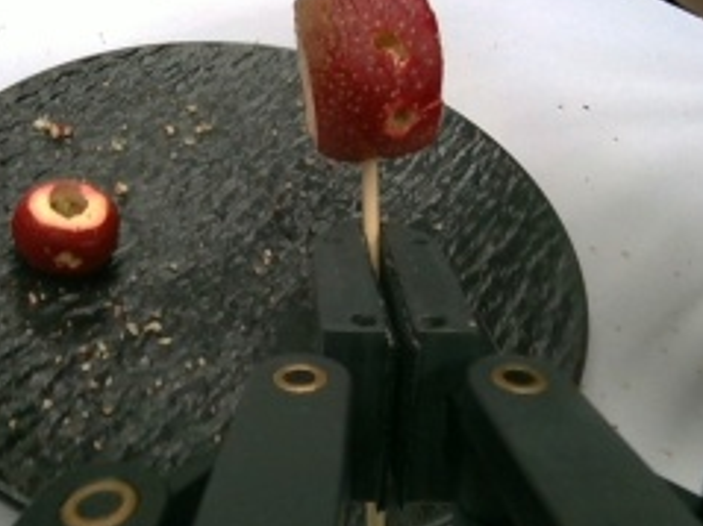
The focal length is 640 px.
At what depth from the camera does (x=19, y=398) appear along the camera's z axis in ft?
0.48

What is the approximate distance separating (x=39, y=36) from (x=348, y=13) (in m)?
0.26

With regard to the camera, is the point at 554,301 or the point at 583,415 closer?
the point at 583,415

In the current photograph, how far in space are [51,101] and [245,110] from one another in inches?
2.84

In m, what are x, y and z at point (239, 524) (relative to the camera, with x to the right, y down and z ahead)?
(-0.009, 0.021, 0.050)

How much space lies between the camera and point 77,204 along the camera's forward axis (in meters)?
0.18

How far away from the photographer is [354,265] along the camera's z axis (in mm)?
88

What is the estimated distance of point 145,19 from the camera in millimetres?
309

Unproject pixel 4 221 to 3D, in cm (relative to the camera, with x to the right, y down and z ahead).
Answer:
(-10.5, -1.2, 18.4)

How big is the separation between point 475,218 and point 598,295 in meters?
0.05

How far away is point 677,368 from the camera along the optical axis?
0.22 meters

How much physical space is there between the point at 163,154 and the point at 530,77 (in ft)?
0.69

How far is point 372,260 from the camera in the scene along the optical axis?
0.296ft

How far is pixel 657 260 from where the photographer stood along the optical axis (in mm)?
258

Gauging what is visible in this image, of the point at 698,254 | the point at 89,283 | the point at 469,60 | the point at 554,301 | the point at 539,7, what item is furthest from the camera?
the point at 539,7

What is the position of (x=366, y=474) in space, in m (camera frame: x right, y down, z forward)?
(0.002, 0.025, 0.076)

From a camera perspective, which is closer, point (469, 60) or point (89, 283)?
point (89, 283)

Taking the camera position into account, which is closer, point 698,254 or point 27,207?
point 27,207

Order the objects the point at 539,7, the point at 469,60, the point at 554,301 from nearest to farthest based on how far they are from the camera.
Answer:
the point at 554,301 < the point at 469,60 < the point at 539,7

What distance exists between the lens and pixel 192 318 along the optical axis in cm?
18.2

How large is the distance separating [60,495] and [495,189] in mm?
205

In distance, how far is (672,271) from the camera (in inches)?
10.06

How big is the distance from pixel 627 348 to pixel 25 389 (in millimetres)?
187
